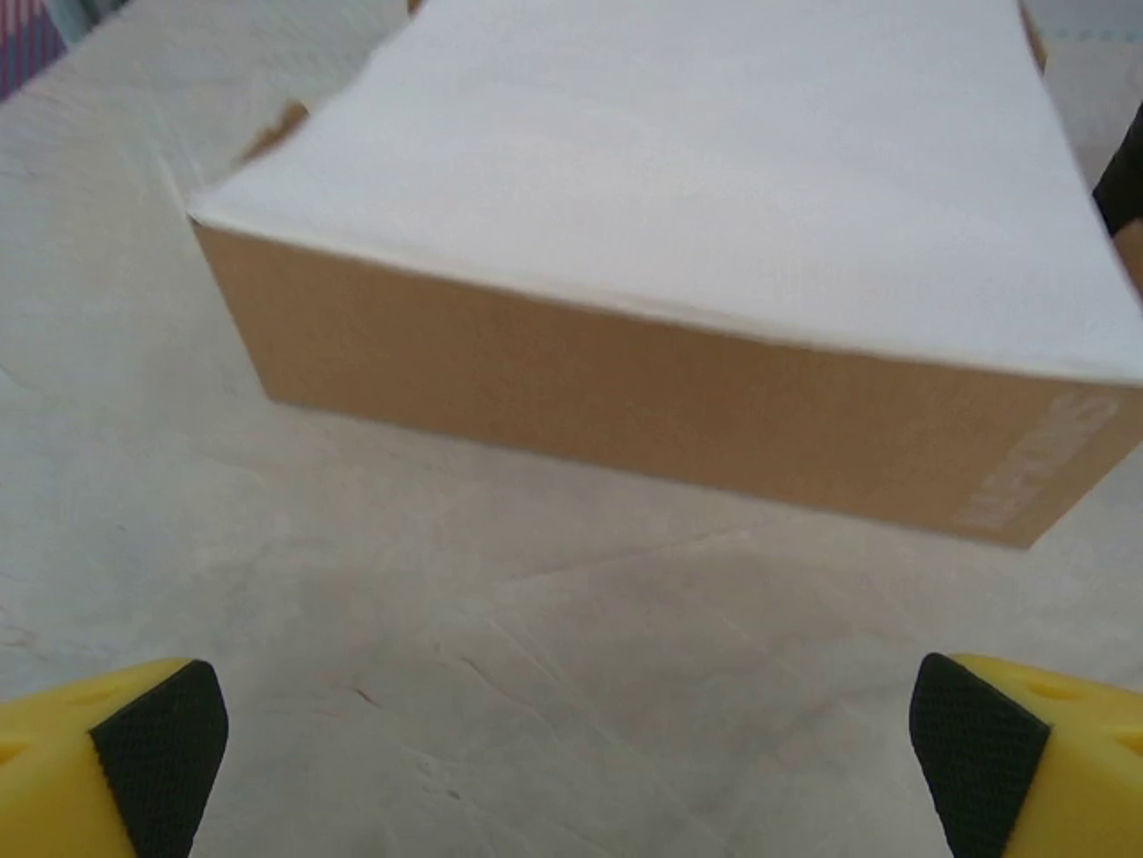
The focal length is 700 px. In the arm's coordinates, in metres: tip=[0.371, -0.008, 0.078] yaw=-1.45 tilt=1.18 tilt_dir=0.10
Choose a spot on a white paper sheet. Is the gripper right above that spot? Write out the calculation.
White paper sheet: at (824, 174)
Going straight down, the gripper lands at: (554, 805)
Error right in the picture ≈ 0.059 m
Error up in the picture ≈ 0.115 m
Picture right, in the arm's axes = (cos(yaw), sin(yaw)) = (cos(-1.45), sin(-1.45)) = (0.121, -0.993)
Picture up, in the arm's axes = (-sin(yaw), cos(yaw)) = (0.993, 0.121)
Move = error right × picture right + error up × picture up = 0.059 × (0.121, -0.993) + 0.115 × (0.993, 0.121) = (0.121, -0.045) m
New position = tip + move = (0.371, -0.008) + (0.121, -0.045) = (0.492, -0.053) m
Length of the move = √(0.121² + (-0.045)²) = 0.129 m
Lined up (within 0.02 m)? 0.129 ≥ 0.02, so no
